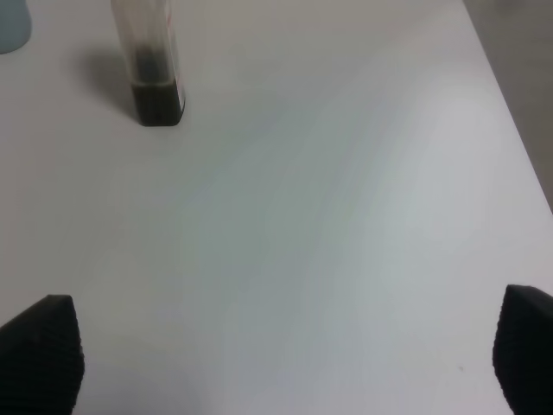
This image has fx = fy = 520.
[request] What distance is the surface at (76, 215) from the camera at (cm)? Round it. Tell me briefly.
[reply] The surface at (76, 215) is at a depth of 39cm.
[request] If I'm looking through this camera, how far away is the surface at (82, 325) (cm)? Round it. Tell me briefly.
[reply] The estimated depth of the surface at (82, 325) from the camera is 34cm.
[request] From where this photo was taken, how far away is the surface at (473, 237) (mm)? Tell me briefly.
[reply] The range from the camera to the surface at (473, 237) is 411mm.
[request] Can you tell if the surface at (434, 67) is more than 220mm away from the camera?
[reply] yes
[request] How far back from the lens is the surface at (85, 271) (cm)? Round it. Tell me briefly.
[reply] The depth of the surface at (85, 271) is 36cm.
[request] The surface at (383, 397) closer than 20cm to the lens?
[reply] no
